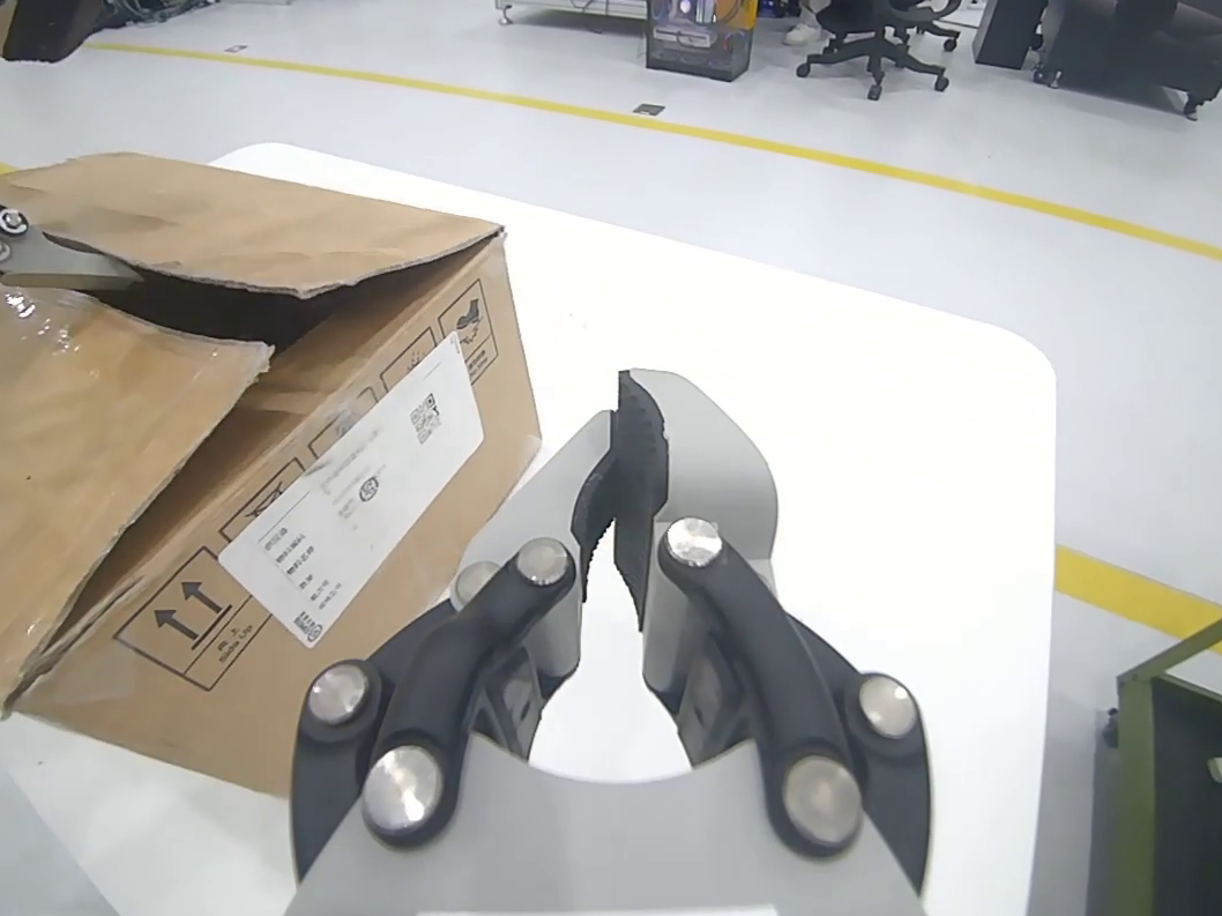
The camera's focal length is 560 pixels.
est. length of the white label at (326, 536) = 0.12 metres
the white label at (326, 536) compared to the box at (177, 501), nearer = the box
